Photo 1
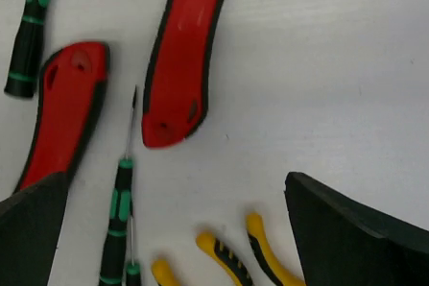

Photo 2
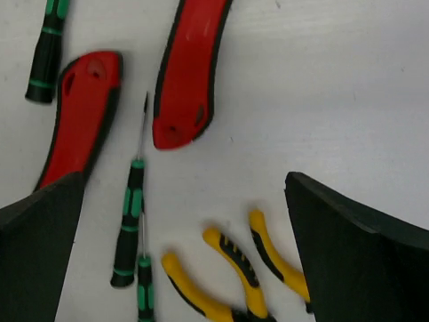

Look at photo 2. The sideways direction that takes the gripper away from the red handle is right.
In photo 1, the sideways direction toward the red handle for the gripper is left.
